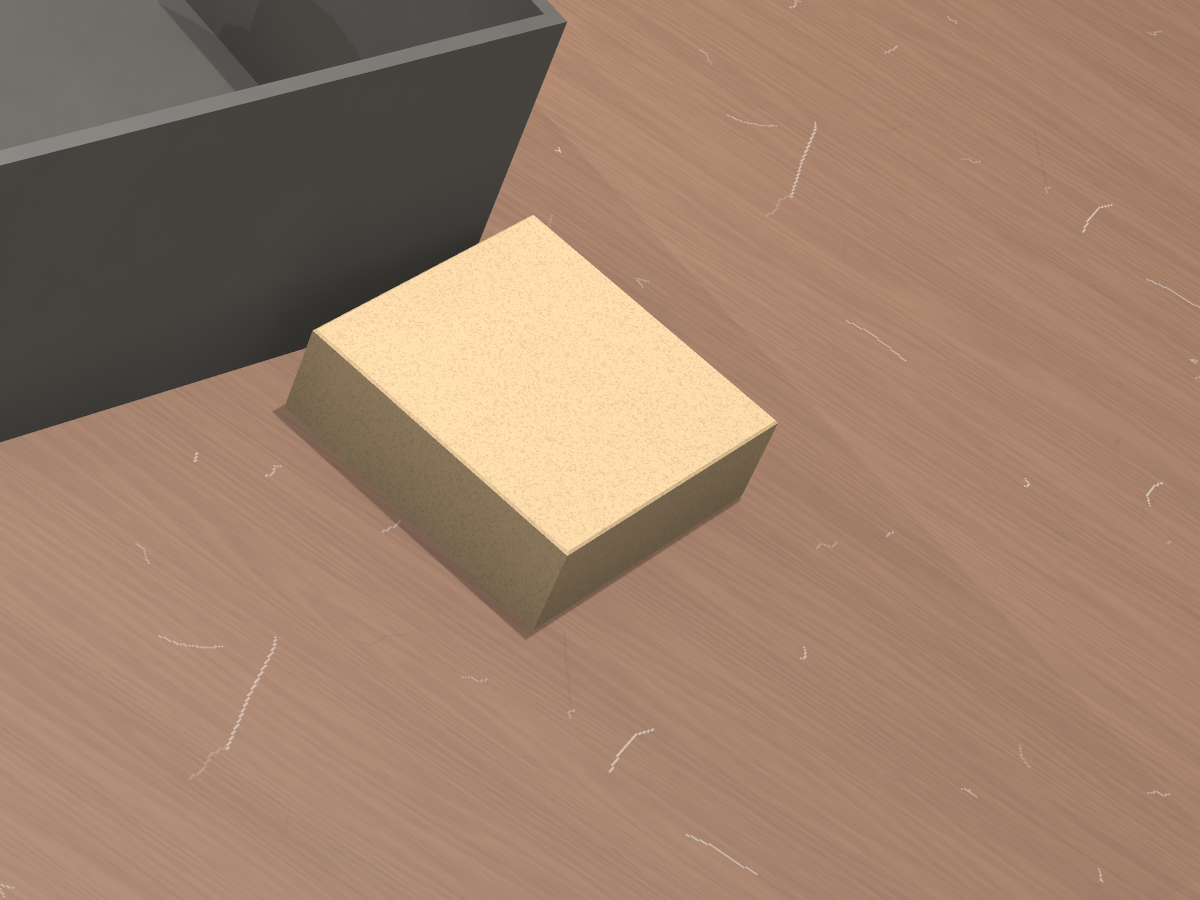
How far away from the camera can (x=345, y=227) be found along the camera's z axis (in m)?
1.131

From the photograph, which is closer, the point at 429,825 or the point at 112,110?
the point at 429,825

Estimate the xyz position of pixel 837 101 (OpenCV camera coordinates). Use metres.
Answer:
(0.087, -0.127, 1.350)

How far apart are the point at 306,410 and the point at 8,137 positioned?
142mm

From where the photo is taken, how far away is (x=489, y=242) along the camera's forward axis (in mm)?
1177

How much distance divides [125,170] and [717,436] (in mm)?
214

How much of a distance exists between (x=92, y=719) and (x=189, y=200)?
15.3cm

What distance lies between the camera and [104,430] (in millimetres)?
1114

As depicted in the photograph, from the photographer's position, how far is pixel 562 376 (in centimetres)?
114.3

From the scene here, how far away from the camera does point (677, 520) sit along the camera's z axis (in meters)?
1.149

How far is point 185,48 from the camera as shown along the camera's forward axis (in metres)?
1.248

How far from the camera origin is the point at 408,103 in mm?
1104

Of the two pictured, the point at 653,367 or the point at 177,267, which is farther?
the point at 653,367

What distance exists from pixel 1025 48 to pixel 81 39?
1.246 ft

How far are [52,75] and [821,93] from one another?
29.3 centimetres

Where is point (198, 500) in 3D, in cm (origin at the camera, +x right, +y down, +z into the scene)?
(-12.0, 1.5, 110.6)

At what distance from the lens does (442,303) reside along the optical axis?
1149 mm

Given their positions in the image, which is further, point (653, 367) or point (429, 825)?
point (653, 367)

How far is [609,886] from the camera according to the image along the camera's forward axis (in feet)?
3.449

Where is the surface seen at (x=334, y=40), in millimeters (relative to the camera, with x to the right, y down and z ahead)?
(-87, -134, 1209)

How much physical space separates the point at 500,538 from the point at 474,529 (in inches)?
0.40
